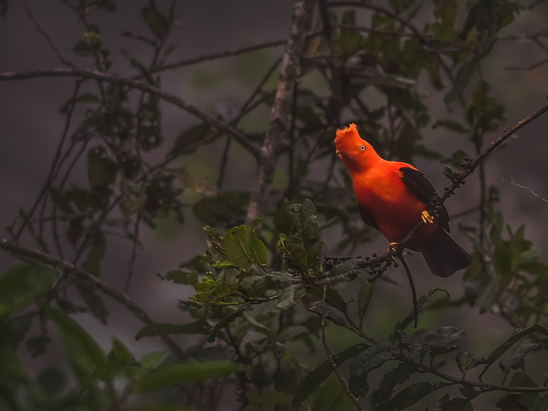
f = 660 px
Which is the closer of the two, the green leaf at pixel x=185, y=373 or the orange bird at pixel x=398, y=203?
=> the green leaf
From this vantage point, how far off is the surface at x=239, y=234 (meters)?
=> 1.046 meters
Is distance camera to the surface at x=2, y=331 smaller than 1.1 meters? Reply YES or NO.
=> YES
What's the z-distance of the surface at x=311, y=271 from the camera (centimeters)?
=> 105.6 centimeters
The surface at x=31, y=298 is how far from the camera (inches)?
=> 32.1 inches
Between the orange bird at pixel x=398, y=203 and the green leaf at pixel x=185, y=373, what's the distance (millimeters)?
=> 465 millimeters
